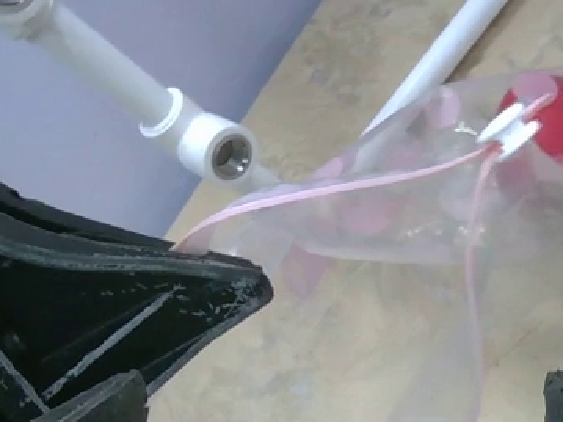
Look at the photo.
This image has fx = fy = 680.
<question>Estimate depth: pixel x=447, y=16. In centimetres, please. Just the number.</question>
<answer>57.1</answer>
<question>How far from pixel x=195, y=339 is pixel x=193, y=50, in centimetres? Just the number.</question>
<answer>46.5</answer>
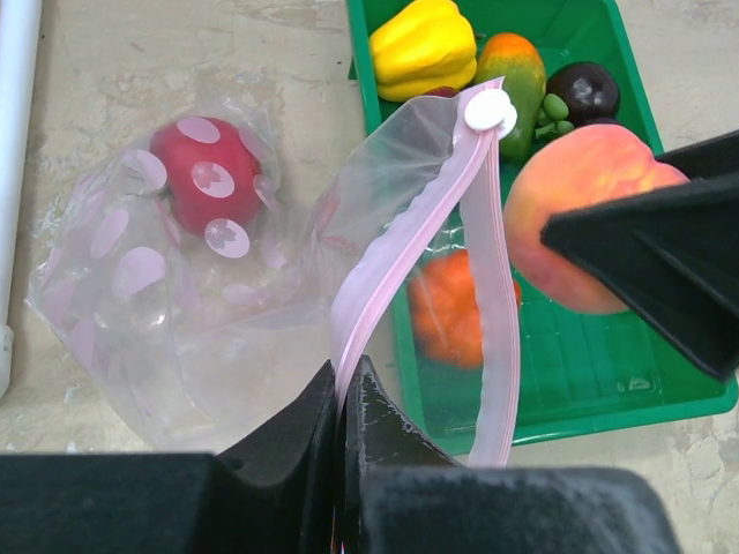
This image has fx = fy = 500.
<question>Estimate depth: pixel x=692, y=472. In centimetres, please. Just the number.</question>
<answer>38.7</answer>
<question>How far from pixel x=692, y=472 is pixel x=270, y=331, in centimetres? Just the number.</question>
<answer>35.0</answer>
